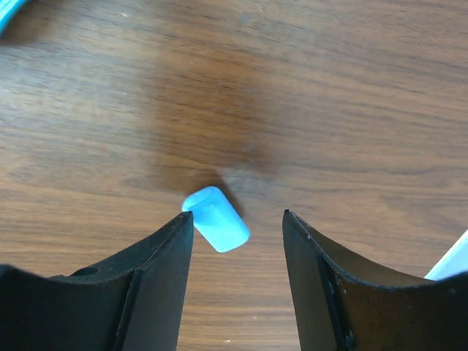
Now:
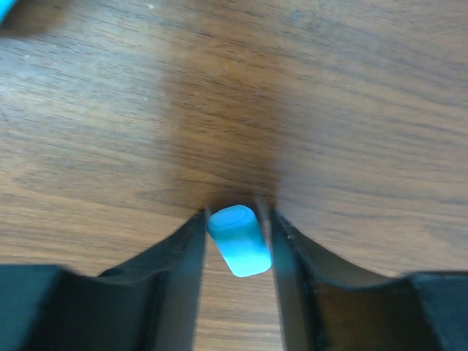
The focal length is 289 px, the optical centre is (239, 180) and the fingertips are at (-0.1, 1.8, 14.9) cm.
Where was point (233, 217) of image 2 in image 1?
[201, 197]
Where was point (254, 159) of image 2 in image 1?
[223, 142]
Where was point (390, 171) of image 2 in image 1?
[341, 147]
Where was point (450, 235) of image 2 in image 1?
[403, 204]
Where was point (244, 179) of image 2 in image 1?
[216, 162]
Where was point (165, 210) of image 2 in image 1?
[148, 196]
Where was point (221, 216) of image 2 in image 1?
[192, 197]
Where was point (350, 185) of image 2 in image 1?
[309, 162]
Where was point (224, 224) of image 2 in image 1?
[194, 204]
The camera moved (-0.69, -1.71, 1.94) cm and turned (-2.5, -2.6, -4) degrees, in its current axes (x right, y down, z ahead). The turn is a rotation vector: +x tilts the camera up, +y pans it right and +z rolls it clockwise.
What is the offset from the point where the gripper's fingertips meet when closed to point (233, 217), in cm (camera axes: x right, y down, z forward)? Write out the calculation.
Match in image 1: (201, 197)
Lens distortion: small
Corrected for the turn = (201, 197) rotated by (2.5, 2.6, 4) degrees = (214, 182)
Parallax in y = 182 - 217 = -35 px
Pixels from centre = 182 - 180 = 2 px
Depth = (focal length × move down - pixels from centre × move ahead) / parallax = (289 × (-1.71) - 2 × 1.94) / (-35) = (-494.19 - 3.88) / (-35) = -498.07 / (-35) = 14.2 cm
Right of the camera = (x - centre x) × depth / focal length = (233 - 239) × 14.2 / 289 = -0.3 cm
Down from the camera = (y - centre y) × depth / focal length = (217 - 180) × 14.2 / 289 = 1.8 cm
Offset = (right, down, depth) - fingertips = (-0.3, 1.8, 14.2) - (-0.1, 1.8, 14.9) = (-0.2, 0.0, -0.7) cm
Would closing now pinch that exact spot? yes
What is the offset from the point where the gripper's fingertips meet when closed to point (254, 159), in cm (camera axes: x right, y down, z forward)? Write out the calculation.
Match in image 1: (223, 142)
Lens distortion: small
Corrected for the turn = (223, 142) rotated by (2.5, 2.6, 4) degrees = (239, 129)
Parallax in y = 129 - 159 = -30 px
Pixels from centre = 129 - 180 = -51 px
Depth = (focal length × move down - pixels from centre × move ahead) / parallax = (289 × (-1.71) - (-51) × 1.94) / (-30) = (-494.19 - (-98.94)) / (-30) = -395.25 / (-30) = 13.2 cm
Right of the camera = (x - centre x) × depth / focal length = (254 - 239) × 13.2 / 289 = 0.7 cm
Down from the camera = (y - centre y) × depth / focal length = (159 - 180) × 13.2 / 289 = -1.0 cm
Offset = (right, down, depth) - fingertips = (0.7, -1.0, 13.2) - (-0.1, 1.8, 14.9) = (0.8, -2.8, -1.7) cm
Would closing now pinch that exact spot? no
